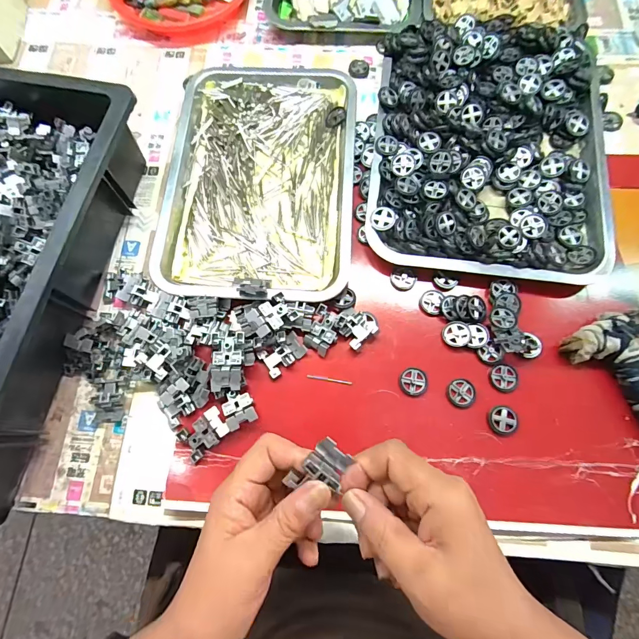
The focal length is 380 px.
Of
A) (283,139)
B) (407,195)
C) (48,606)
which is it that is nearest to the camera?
(407,195)

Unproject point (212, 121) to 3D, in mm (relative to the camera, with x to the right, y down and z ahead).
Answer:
(-132, -245, 464)

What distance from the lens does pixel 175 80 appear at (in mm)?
500

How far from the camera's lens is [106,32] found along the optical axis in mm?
529

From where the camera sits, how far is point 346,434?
36.1cm

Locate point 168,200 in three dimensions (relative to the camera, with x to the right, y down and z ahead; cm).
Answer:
(-17.3, -13.6, 42.9)

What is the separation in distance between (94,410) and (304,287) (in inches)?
9.62

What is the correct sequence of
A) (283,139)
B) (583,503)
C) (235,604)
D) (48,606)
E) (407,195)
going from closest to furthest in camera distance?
(235,604), (583,503), (407,195), (283,139), (48,606)

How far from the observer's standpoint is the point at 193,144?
45.5cm

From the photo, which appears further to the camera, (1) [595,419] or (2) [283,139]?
(2) [283,139]

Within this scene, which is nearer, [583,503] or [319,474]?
[319,474]

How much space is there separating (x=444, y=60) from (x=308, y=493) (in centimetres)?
50.7

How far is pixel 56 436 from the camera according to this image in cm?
37.0

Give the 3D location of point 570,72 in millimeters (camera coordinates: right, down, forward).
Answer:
(295, -291, 442)

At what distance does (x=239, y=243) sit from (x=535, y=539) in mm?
408

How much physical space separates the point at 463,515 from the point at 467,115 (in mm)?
429

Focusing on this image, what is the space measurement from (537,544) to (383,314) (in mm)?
251

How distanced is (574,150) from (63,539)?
4.408ft

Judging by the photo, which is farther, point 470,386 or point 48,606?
point 48,606

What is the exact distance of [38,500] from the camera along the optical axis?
13.83 inches

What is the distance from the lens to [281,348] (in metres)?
0.37

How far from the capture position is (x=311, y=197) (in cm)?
44.0

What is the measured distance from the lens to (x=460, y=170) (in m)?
0.42
